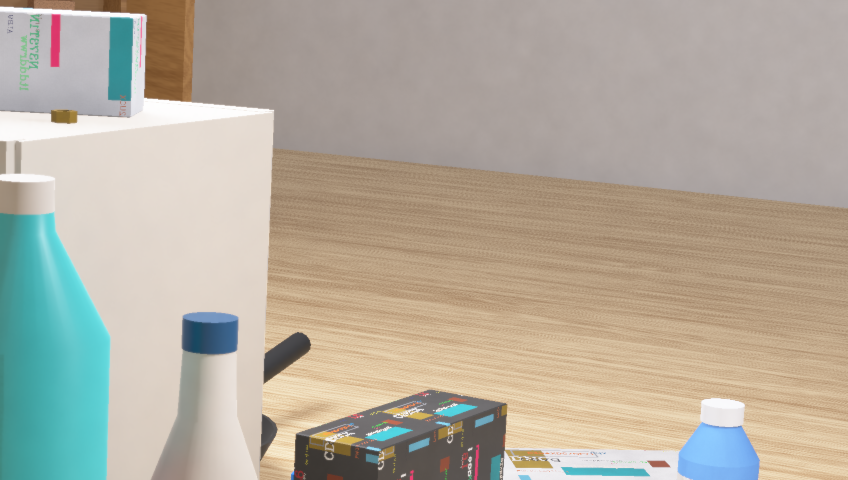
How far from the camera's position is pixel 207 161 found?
3.836 ft

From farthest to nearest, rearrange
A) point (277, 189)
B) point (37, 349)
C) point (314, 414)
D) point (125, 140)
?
point (277, 189) → point (314, 414) → point (125, 140) → point (37, 349)

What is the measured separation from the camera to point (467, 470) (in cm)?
139.8

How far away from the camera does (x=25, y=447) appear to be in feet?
3.030

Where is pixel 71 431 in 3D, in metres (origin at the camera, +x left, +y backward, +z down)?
(0.169, -0.934, 0.092)

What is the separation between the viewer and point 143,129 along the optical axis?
3.606 feet

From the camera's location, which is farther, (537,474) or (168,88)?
(168,88)

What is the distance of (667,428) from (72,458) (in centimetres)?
96.8

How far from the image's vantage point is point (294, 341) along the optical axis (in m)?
1.777

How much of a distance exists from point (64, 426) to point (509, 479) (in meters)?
0.731

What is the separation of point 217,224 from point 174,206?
0.054 m

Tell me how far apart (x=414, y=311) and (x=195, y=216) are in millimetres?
1185

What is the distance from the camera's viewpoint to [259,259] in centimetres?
124.4

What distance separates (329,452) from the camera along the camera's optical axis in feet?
4.292

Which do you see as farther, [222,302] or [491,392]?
[491,392]

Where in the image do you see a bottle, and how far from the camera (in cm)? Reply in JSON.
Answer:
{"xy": [719, 445], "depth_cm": 135.2}

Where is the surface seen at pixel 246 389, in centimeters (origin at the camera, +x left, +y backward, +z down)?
(11.4, -124.6, 9.6)

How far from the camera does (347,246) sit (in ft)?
9.233
